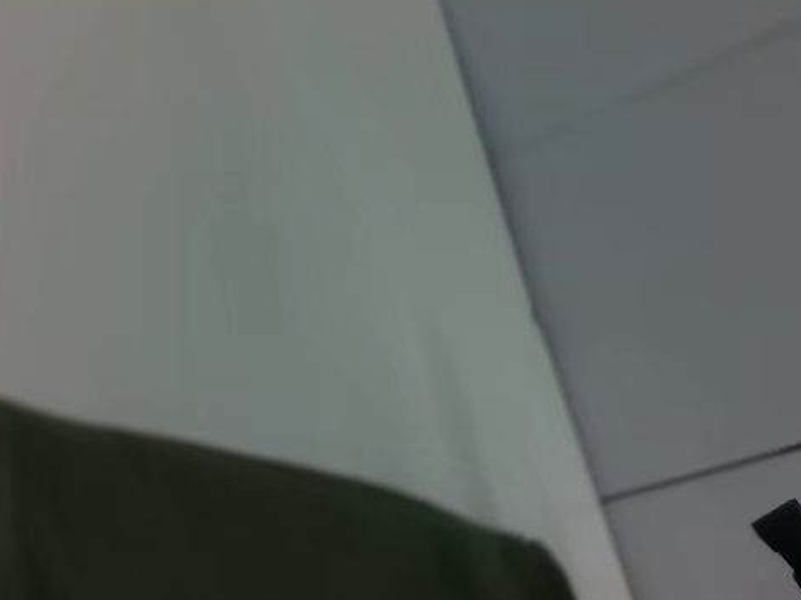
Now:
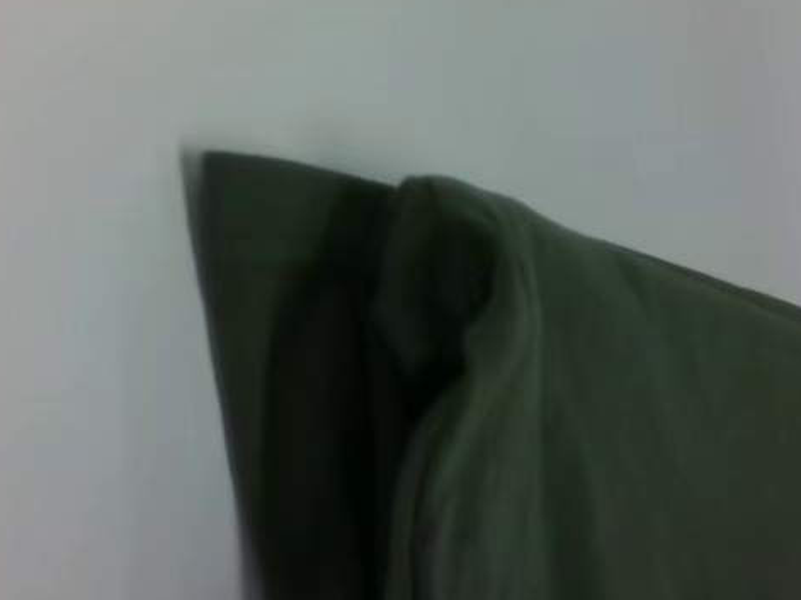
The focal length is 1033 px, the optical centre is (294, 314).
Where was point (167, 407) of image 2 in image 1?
out of view
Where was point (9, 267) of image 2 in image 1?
out of view
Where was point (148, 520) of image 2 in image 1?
out of view
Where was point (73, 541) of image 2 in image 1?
out of view
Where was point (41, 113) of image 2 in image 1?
out of view
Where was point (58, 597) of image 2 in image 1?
out of view
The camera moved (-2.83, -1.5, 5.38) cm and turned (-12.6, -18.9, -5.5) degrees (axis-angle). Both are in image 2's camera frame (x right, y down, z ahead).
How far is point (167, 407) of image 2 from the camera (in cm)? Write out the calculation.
In image 1: out of view, so can't triangulate
Depth ≈ 17.7 cm
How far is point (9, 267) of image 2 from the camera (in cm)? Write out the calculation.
In image 1: out of view, so can't triangulate
Depth ≈ 16.0 cm
